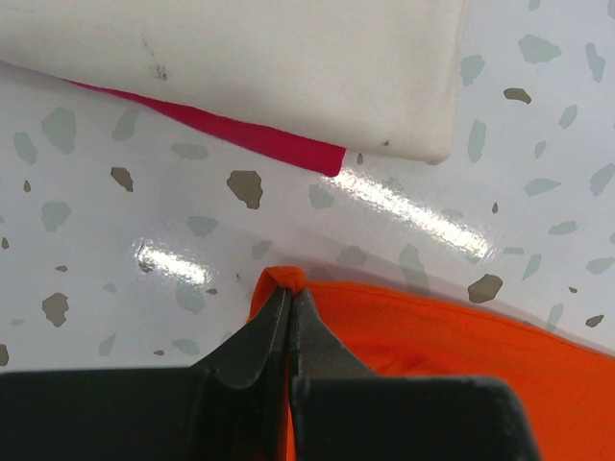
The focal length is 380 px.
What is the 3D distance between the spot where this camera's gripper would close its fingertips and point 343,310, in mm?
40

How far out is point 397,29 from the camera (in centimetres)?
12.3

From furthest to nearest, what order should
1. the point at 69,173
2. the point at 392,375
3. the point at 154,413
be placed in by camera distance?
the point at 392,375 > the point at 69,173 > the point at 154,413

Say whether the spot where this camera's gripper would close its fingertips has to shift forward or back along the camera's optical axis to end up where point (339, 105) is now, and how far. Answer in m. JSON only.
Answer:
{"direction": "back", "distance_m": 0.024}

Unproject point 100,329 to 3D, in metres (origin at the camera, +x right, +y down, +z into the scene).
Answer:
(-0.104, 0.047, 0.181)

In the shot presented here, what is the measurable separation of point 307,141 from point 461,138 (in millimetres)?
78

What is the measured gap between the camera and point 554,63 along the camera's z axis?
0.570 ft

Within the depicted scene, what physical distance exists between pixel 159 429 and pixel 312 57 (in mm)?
115

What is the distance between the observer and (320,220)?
0.587 feet

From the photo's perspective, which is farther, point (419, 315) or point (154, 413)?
point (419, 315)

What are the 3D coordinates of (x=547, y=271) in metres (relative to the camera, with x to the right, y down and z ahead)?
(0.121, 0.020, 0.193)

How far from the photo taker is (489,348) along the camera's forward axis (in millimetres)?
192

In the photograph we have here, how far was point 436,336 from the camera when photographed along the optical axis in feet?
0.608

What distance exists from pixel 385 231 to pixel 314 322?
0.089 m

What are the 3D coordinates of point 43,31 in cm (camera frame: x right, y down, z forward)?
(-7.7, -5.8, 10.6)

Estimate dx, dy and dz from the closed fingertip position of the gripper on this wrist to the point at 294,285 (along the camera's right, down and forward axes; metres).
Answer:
(0.001, -0.004, -0.002)

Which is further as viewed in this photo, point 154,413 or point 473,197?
point 473,197

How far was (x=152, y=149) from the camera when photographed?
16.7 centimetres

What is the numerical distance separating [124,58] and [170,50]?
0.014m

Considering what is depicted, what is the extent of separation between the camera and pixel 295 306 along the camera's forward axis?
0.119 m

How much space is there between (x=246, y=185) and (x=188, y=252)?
1.65 inches

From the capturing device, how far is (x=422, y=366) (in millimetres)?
193

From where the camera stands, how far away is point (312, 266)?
18.3 centimetres

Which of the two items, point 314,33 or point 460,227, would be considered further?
point 460,227

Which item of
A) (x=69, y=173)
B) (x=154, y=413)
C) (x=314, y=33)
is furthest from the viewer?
(x=69, y=173)

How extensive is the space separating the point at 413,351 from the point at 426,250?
51mm

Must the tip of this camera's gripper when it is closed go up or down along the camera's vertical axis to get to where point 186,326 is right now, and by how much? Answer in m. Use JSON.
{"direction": "down", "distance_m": 0.021}
